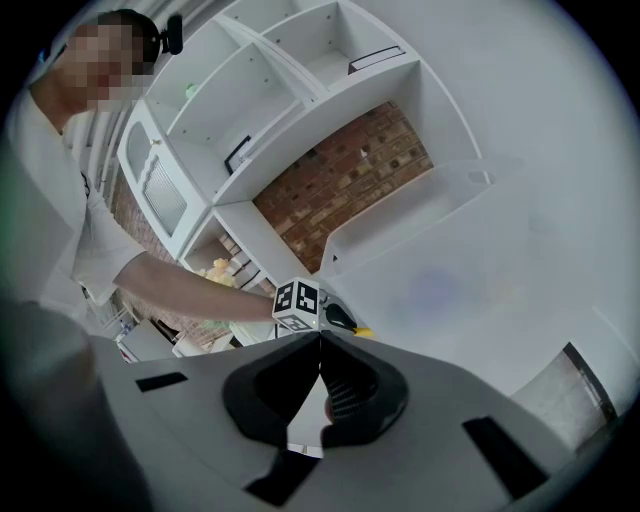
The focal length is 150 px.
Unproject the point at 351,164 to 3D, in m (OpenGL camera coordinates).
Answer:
(0.122, 0.384, -0.556)

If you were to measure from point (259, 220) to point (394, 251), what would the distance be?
52.4cm

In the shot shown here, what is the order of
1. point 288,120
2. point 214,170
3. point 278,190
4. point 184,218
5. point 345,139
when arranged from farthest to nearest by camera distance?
point 278,190 → point 345,139 → point 214,170 → point 184,218 → point 288,120

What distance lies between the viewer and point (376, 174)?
1.850 ft

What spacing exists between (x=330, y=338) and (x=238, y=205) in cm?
54.2

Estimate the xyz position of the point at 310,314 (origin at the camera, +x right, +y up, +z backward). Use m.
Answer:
(-0.019, -0.099, -0.254)

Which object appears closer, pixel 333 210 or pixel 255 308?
pixel 255 308

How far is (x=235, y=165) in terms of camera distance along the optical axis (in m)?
0.508

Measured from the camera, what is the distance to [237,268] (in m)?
0.485

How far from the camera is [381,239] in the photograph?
0.425 m

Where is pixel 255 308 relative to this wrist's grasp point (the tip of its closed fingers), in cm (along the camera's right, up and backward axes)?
(-13.1, -5.2, -18.6)

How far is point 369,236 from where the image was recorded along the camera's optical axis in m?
0.419

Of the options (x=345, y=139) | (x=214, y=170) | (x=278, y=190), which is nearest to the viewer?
(x=214, y=170)

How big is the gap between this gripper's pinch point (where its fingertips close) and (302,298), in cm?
15.3

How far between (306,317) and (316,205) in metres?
0.516

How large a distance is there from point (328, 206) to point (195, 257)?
590 millimetres

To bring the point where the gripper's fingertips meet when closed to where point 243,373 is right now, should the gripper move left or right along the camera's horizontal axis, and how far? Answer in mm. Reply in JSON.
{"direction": "left", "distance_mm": 23}

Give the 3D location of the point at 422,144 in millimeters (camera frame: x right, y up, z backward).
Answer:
(429, 484, -482)

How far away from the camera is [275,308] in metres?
0.268

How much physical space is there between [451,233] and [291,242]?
0.656 m

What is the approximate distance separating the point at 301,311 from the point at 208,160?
24.77 inches

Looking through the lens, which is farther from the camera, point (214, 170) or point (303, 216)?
point (303, 216)

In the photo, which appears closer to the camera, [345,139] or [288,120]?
[288,120]

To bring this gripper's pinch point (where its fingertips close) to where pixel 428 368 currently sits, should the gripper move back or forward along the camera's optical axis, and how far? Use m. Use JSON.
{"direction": "back", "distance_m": 0.059}

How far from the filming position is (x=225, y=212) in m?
0.400

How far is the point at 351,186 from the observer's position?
0.595 m

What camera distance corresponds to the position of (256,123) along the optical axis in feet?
1.476
